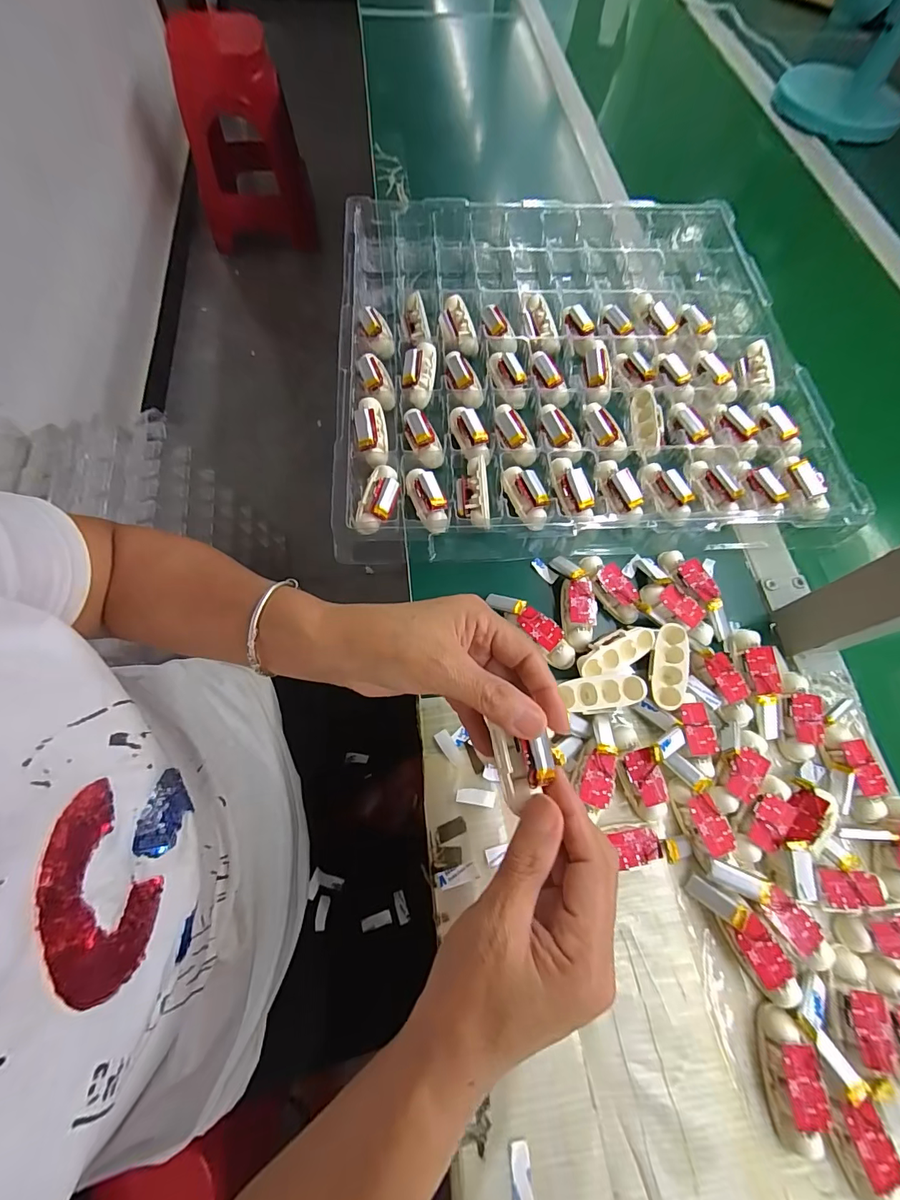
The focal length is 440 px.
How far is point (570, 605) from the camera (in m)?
0.34
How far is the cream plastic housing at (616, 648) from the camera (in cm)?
32.9
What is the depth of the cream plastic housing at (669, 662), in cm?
32.9
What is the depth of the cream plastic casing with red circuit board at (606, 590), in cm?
36.0
